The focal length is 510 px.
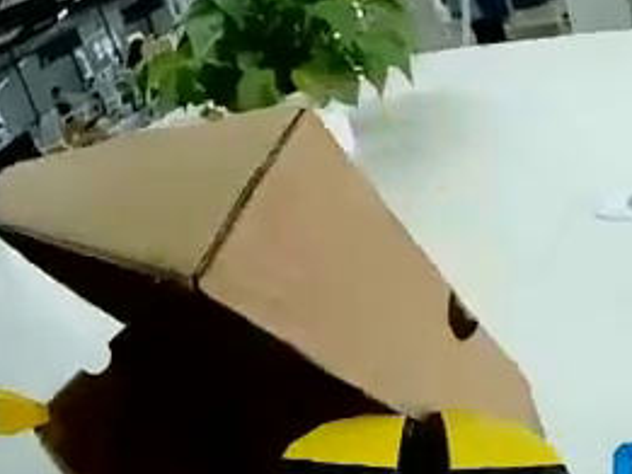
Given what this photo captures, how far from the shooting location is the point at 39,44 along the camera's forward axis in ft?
19.12

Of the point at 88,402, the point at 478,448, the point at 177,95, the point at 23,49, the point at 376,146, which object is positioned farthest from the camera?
the point at 23,49

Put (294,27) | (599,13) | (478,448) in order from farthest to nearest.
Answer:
(599,13)
(294,27)
(478,448)

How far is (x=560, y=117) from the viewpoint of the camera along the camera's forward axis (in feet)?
1.91

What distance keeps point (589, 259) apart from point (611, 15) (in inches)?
117.60

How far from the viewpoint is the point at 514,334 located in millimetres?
334

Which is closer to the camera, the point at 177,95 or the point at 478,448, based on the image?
the point at 478,448

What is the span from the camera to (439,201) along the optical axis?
52.7 centimetres

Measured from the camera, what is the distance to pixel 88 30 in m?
6.08

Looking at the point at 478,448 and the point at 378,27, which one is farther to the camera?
the point at 378,27

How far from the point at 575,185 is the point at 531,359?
22.3 centimetres

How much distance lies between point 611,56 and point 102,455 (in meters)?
0.86

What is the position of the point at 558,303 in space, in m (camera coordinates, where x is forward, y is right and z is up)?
(0.338, 0.171, -0.052)

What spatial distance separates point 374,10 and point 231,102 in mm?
214

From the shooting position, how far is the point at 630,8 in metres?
2.41

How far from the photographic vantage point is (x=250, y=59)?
587 mm

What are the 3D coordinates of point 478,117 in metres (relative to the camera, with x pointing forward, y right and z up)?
(0.681, 0.227, 0.168)

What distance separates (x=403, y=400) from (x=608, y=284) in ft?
0.97

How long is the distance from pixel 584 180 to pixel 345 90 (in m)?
0.31

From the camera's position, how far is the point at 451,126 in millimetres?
693

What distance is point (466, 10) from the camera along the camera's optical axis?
3.60 metres

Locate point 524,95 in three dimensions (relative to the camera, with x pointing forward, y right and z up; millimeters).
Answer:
(689, 305, 208)

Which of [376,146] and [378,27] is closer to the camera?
[378,27]
